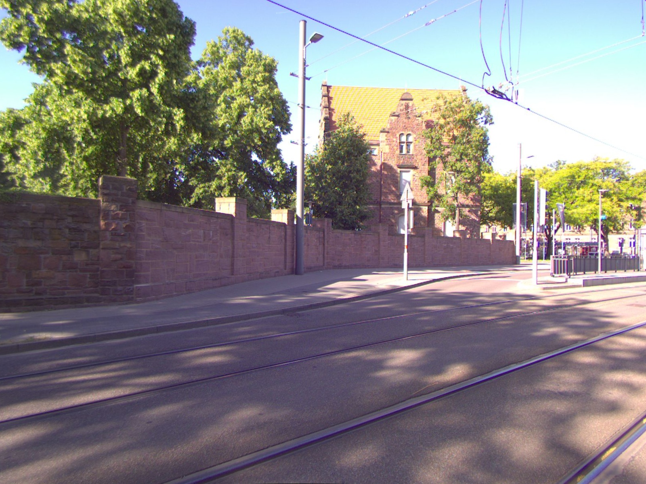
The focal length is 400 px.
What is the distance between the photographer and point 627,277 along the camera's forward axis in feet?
67.8

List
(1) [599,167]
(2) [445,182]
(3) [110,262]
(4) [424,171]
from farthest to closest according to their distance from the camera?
(1) [599,167]
(4) [424,171]
(2) [445,182]
(3) [110,262]

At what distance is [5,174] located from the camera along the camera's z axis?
188 ft

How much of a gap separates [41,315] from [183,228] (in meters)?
4.08

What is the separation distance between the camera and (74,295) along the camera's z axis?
8201 mm

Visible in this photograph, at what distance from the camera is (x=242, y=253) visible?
13.3 meters

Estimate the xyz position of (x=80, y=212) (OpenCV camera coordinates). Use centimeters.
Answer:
(-523, -62, 833)

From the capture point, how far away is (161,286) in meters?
9.67

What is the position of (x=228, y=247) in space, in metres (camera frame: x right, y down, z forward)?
(-3.04, 0.16, 12.59)

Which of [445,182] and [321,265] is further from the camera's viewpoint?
[445,182]

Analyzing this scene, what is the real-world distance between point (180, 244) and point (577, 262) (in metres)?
21.4

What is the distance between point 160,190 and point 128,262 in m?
28.4

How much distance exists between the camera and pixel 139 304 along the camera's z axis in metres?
8.44

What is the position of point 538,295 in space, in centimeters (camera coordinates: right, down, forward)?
(677, 164, 1285)

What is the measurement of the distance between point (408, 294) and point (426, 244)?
16531mm

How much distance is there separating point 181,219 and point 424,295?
7320mm

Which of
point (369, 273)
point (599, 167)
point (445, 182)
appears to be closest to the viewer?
point (369, 273)

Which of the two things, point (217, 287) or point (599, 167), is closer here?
point (217, 287)

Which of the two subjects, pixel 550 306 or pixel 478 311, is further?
pixel 550 306

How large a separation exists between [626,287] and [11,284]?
64.3 ft

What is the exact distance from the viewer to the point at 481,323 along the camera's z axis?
26.4ft

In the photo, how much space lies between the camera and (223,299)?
9.35 metres

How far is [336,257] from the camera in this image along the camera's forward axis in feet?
72.7
